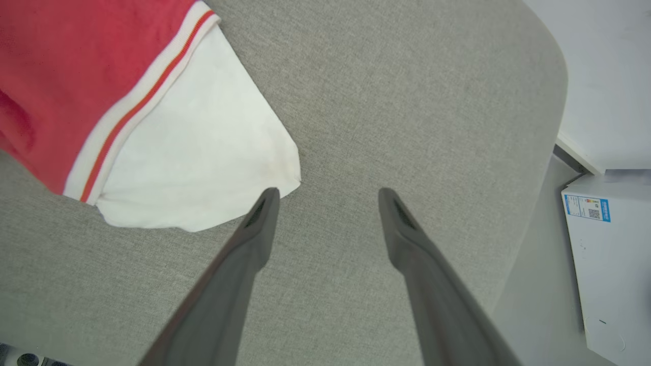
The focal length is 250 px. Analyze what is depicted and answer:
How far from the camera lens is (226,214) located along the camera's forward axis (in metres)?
0.18

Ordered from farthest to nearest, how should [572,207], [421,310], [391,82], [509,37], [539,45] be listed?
[572,207]
[539,45]
[509,37]
[391,82]
[421,310]

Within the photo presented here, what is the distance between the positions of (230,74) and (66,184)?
0.424 ft

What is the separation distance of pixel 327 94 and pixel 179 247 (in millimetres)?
161

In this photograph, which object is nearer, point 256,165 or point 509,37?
point 256,165

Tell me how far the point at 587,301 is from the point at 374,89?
1.12 metres

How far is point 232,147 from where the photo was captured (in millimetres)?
180

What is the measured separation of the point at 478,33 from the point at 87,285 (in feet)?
1.31

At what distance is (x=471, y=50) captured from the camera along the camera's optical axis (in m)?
0.24

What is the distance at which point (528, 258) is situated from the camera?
0.76m

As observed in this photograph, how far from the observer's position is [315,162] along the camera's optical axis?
7.83 inches

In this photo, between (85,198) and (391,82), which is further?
(391,82)

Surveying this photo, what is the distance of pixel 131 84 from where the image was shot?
16.0 centimetres

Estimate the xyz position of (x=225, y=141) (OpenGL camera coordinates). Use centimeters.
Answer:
(-7.1, 2.9, -17.9)

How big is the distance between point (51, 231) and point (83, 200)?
0.03m

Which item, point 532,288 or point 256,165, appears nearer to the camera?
point 256,165

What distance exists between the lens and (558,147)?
0.74 metres

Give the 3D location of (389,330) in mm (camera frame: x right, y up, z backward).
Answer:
(62, -144, -235)

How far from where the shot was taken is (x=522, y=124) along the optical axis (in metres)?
0.27

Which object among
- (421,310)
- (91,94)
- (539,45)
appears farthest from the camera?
(539,45)

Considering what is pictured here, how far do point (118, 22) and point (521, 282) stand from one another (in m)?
1.04

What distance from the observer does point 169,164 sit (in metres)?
0.17

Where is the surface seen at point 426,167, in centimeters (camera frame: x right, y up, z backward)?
(9.4, 1.2, -23.0)
